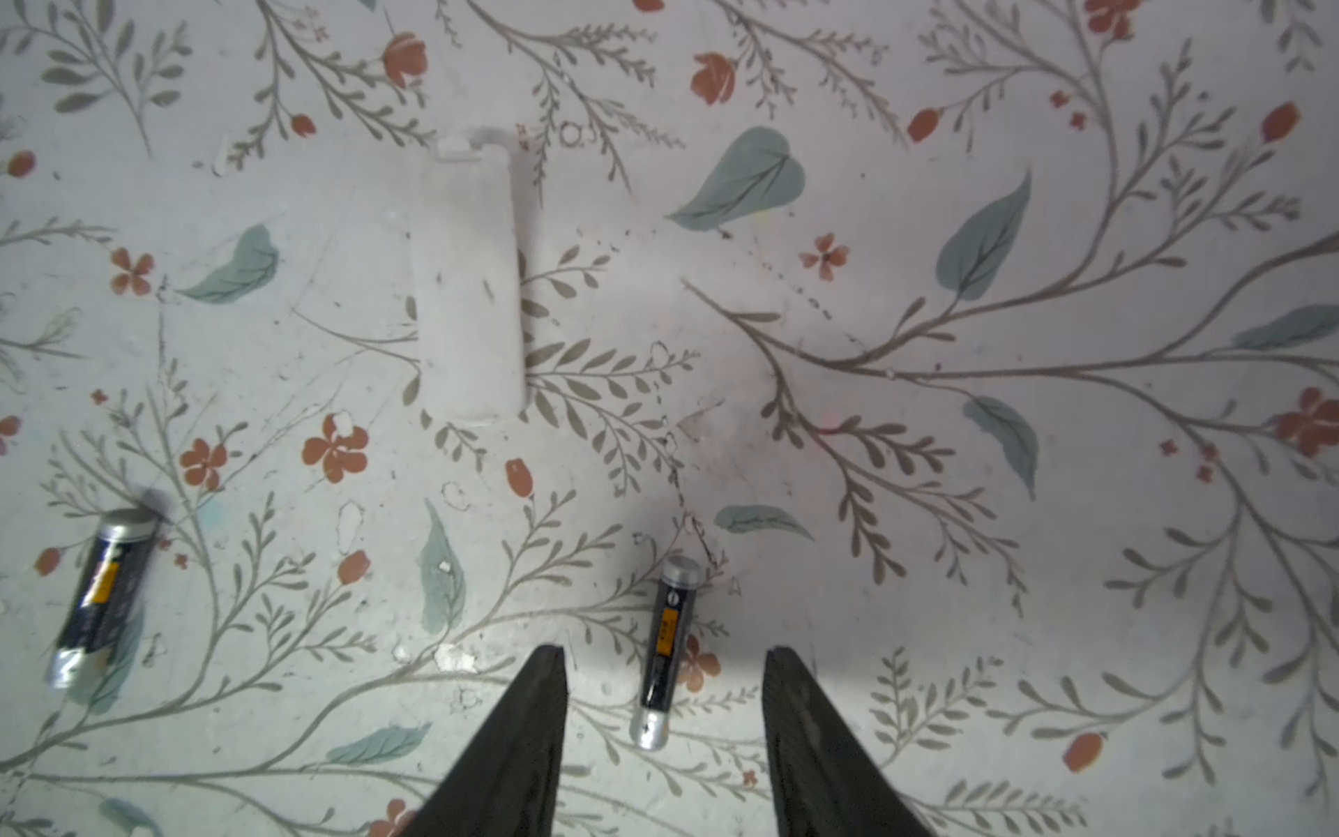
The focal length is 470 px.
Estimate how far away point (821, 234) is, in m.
0.116
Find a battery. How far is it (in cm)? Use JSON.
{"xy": [681, 577], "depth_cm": 11.0}
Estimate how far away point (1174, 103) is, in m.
0.113
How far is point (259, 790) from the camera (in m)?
0.125
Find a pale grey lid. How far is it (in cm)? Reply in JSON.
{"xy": [127, 524], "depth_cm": 11.7}
